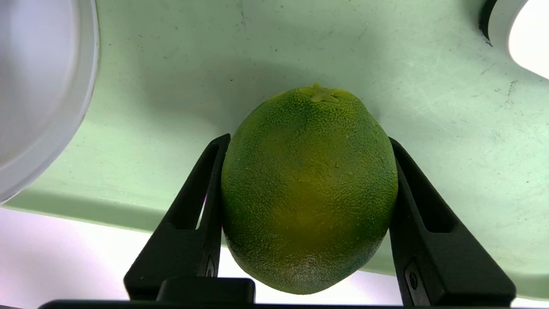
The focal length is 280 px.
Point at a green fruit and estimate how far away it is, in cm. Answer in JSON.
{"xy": [309, 179], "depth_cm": 8.2}
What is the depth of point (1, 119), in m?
0.087
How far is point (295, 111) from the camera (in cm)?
8.6
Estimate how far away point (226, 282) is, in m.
0.061
